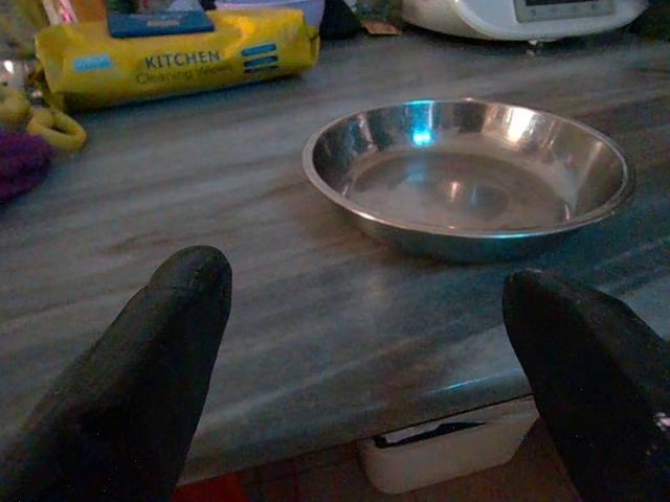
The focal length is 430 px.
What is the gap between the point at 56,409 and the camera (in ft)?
0.18

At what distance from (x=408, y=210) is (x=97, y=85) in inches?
11.25

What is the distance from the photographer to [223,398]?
14.1 cm

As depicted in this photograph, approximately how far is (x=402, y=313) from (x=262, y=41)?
1.025 feet

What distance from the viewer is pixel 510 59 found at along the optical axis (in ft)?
1.54

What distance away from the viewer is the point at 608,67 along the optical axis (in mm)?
434

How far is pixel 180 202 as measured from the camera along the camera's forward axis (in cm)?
24.2

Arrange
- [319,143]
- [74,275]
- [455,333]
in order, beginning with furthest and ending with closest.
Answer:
[319,143] → [74,275] → [455,333]

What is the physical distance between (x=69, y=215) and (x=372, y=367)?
0.627ft

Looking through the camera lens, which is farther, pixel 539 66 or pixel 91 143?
pixel 539 66

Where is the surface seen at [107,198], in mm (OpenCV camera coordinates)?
(-136, -30, 248)

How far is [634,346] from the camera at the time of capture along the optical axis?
65 millimetres

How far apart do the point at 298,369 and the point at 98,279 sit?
0.11 metres

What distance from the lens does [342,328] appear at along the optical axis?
162mm

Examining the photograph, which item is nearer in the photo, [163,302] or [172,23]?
[163,302]

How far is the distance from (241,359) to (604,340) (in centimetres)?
11.7

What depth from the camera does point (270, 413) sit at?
0.451 feet

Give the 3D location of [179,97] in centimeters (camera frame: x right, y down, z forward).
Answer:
(-14.7, -13.9, 38.9)

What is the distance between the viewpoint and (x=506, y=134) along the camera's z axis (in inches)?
10.09

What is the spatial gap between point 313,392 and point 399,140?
0.18 metres

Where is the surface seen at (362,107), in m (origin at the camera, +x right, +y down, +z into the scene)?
(0.019, -0.119, 0.357)

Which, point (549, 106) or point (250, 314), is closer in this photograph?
point (250, 314)

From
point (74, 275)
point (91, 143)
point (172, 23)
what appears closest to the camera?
point (74, 275)
